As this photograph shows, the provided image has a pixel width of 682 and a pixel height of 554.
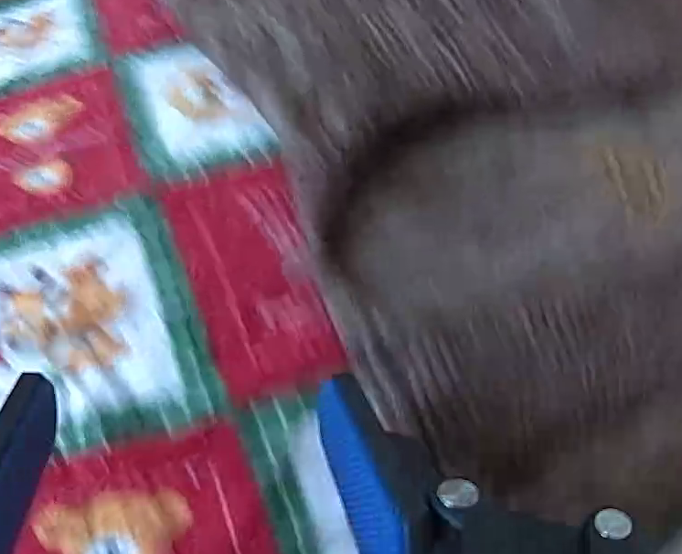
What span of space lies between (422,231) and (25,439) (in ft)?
0.51

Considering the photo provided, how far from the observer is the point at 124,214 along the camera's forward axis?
0.653ft

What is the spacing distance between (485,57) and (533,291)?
0.14 metres

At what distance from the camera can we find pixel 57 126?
0.723 ft

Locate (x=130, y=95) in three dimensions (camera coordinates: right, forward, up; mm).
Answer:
(-95, 235, 85)

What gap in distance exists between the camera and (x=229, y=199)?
8.23 inches

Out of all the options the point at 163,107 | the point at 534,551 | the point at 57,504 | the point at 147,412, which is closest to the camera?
the point at 534,551

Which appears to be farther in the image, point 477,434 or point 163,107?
point 163,107

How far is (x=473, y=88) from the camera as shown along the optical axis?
259 millimetres

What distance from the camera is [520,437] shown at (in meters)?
0.17

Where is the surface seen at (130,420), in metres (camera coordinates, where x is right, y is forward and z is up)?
(-0.062, 0.157, -0.045)

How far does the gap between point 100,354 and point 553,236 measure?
17.6cm

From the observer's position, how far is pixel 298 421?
6.52 inches

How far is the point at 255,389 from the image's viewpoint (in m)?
0.17

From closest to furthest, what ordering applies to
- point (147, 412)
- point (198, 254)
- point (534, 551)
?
1. point (534, 551)
2. point (147, 412)
3. point (198, 254)

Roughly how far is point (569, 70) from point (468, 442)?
0.22 m

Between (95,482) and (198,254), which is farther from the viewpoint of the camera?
(198,254)

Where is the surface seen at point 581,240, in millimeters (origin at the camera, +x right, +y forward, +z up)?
(101, 216, 13)

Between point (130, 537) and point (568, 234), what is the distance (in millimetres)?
192

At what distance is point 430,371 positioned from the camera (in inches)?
6.96

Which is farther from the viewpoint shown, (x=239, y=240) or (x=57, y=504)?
(x=239, y=240)

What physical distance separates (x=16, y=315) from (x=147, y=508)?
8.2cm

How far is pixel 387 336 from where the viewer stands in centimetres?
18.2
